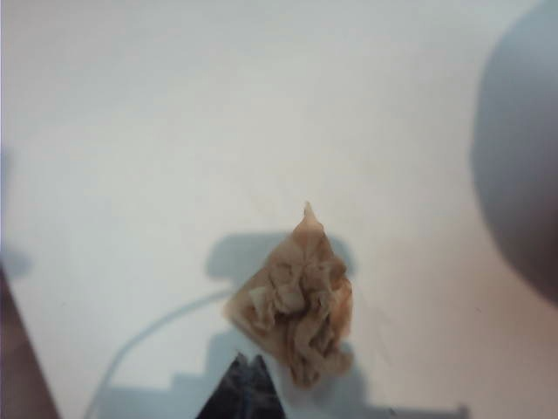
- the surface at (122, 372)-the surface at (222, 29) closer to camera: surface at (122, 372)
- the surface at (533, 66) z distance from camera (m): 0.284
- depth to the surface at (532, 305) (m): 0.214
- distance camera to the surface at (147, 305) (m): 0.237
